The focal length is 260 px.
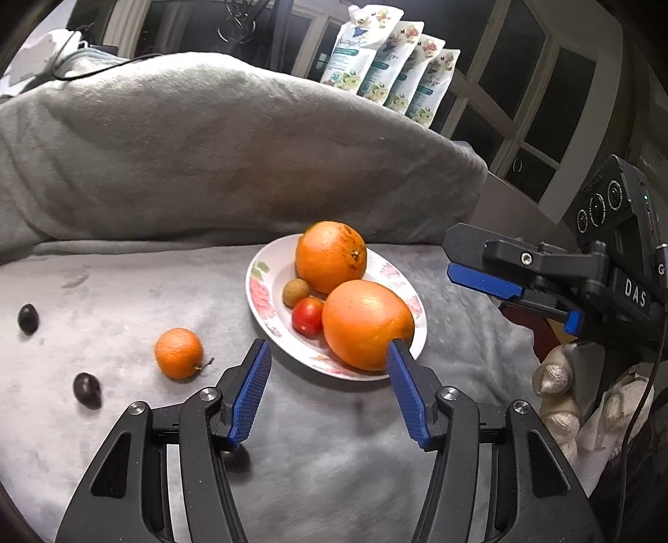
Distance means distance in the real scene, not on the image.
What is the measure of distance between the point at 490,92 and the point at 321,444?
1.847 m

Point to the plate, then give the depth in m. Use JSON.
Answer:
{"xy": [267, 309], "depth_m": 0.206}

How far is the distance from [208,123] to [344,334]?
0.204 m

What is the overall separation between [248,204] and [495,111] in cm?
176.5

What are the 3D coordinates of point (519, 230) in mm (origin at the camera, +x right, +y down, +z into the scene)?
(583, -145, 621)

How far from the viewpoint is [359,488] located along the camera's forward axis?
0.132 metres

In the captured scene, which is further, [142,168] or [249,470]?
[142,168]

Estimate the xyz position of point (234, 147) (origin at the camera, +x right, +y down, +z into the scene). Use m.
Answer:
(-0.086, -0.117, 0.199)

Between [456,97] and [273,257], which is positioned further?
[456,97]

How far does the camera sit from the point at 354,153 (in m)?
0.265

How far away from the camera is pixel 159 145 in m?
0.164

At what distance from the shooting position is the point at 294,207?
0.282m

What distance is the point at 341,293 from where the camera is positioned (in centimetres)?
18.7

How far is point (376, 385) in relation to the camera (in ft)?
0.680

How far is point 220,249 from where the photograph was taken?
0.269 m

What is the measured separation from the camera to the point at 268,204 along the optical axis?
262 mm

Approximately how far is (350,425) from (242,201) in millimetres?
229

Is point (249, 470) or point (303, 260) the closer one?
point (249, 470)
